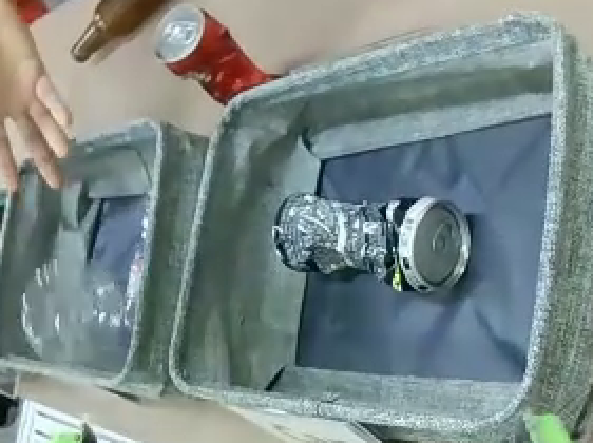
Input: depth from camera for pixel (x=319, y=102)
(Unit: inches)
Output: It's 21.2in away.
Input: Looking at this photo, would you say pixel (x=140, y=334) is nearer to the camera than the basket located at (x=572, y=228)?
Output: no
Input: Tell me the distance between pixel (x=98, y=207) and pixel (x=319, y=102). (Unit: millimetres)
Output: 379mm or so.
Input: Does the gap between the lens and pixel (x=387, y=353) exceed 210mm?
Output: yes
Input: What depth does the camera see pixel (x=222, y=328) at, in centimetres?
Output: The camera is 54.9cm from pixel (x=222, y=328).
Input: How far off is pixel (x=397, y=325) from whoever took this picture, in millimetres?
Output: Roughly 486mm.
